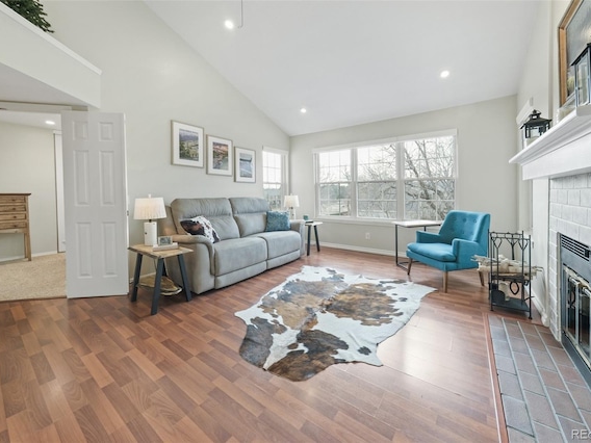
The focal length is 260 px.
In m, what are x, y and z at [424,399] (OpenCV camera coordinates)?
(0.70, 0.97, 1.35)

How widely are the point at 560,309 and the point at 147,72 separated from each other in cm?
503

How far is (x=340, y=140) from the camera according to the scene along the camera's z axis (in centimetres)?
519

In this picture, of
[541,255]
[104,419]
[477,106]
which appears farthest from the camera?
[477,106]

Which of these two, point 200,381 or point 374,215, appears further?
point 374,215

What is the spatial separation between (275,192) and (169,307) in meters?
3.59

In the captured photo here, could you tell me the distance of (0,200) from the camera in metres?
4.24

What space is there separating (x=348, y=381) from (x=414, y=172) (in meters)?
3.85

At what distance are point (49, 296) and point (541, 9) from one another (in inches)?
231

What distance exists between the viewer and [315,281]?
330 cm

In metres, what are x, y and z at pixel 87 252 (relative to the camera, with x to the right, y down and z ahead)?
(-2.29, 0.34, 2.94)

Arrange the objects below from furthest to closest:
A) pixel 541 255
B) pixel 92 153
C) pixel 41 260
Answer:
1. pixel 41 260
2. pixel 92 153
3. pixel 541 255

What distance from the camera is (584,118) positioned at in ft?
3.15

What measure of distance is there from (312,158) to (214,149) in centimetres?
214

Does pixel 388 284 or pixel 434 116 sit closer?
pixel 388 284

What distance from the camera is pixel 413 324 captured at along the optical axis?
2.14m

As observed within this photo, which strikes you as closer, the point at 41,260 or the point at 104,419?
the point at 104,419

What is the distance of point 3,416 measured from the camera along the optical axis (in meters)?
1.35

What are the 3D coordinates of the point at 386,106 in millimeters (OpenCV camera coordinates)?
(1564, -1956, 4278)

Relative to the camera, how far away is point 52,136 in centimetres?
498

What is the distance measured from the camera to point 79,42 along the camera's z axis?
2.98 metres

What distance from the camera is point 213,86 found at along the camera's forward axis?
431 cm

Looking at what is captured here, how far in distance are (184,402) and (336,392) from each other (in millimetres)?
827
